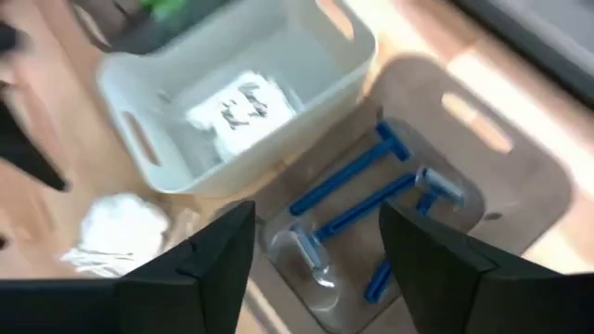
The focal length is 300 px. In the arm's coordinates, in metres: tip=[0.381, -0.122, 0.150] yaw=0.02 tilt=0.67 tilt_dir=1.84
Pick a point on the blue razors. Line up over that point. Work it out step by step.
Blue razors: pixel (351, 217)
Where the gripper would land: (344, 238)
Error right in the picture ≈ 0.006 m
Error up in the picture ≈ 0.018 m
Picture right, in the arm's axes = (cos(yaw), sin(yaw)) = (cos(0.02), sin(0.02)) = (1.000, 0.020)
Picture up, in the arm's axes = (-sin(yaw), cos(yaw)) = (-0.020, 1.000)
Move = error right × picture right + error up × picture up = 0.006 × (1.000, 0.020) + 0.018 × (-0.020, 1.000) = (0.006, 0.018) m
Target = tip + move = (0.381, -0.122) + (0.006, 0.018) = (0.387, -0.104) m
Length of the move = √(0.006² + 0.018²) = 0.019 m
Lined up before the move (within 0.02 m)? 0.019 < 0.02, so yes
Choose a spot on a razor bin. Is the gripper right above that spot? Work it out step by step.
Razor bin: pixel (502, 200)
Where the gripper would land: (344, 238)
Error right in the picture ≈ 0.121 m
Error up in the picture ≈ 0.027 m
Picture right, in the arm's axes = (cos(yaw), sin(yaw)) = (cos(0.02), sin(0.02)) = (1.000, 0.020)
Picture up, in the arm's axes = (-sin(yaw), cos(yaw)) = (-0.020, 1.000)
Move = error right × picture right + error up × picture up = 0.121 × (1.000, 0.020) + 0.027 × (-0.020, 1.000) = (0.120, 0.029) m
Target = tip + move = (0.381, -0.122) + (0.120, 0.029) = (0.501, -0.093) m
Length of the move = √(0.120² + 0.029²) = 0.123 m
Lined up (within 0.02 m)? 0.123 ≥ 0.02, so no
